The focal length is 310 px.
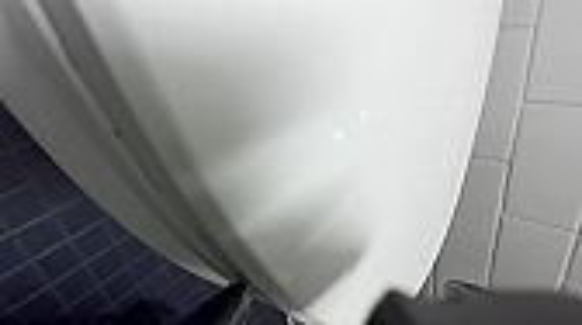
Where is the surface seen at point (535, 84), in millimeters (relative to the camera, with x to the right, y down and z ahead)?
(268, -93, 332)

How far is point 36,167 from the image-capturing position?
1.428 feet

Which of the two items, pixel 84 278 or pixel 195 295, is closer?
pixel 84 278

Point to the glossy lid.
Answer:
(296,146)

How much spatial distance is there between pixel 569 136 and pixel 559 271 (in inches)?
7.23

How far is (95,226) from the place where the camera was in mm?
502

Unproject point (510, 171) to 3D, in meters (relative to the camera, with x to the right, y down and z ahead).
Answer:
(0.278, 0.000, 0.383)

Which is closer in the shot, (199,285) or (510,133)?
(510,133)

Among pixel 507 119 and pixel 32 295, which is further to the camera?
pixel 32 295

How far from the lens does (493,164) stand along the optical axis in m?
0.391

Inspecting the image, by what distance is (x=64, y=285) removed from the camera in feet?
1.570

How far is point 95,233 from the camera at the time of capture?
0.503 meters

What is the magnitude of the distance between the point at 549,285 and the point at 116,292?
2.179 feet

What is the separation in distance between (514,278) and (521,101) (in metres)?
0.254

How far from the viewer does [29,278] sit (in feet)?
1.459

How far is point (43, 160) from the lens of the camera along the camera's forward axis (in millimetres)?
439

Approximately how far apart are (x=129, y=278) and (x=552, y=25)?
688mm

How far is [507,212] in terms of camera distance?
405 mm
